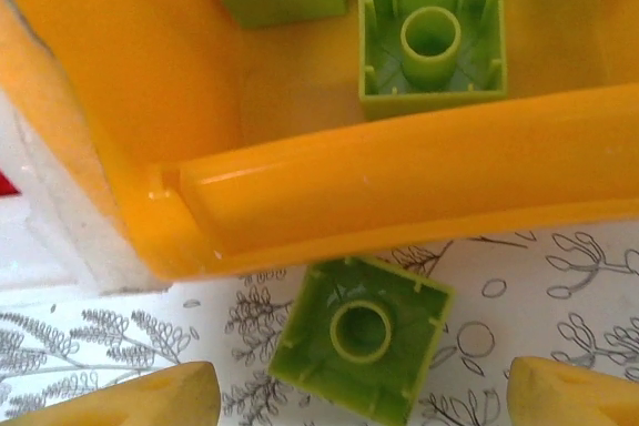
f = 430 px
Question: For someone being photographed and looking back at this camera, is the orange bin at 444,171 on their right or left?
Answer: Left

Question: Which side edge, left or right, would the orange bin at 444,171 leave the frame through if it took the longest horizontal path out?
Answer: Left

